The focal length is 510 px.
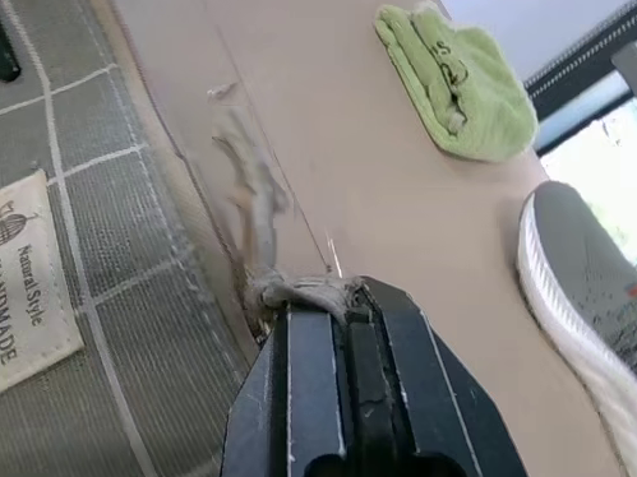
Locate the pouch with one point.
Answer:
(0, 325)

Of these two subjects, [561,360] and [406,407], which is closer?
[406,407]

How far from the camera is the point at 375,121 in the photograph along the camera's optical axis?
0.360 meters

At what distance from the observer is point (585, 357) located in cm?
31.3

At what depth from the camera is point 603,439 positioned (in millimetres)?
308

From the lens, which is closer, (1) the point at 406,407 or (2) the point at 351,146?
(1) the point at 406,407

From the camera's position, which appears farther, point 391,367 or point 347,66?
point 347,66

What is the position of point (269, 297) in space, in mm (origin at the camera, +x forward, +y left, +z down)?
(85, 8, 10)

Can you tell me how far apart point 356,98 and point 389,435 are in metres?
0.325

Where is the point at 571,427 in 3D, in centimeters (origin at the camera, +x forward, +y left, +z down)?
(29.9, -14.7, 11.1)

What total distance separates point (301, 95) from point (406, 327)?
27.5cm

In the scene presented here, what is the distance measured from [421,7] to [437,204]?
0.175m

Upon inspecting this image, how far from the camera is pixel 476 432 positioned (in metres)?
0.061

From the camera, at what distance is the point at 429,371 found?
68 millimetres

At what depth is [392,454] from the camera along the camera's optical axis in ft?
0.199

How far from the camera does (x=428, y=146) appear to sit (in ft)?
1.249

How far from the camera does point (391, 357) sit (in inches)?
2.73
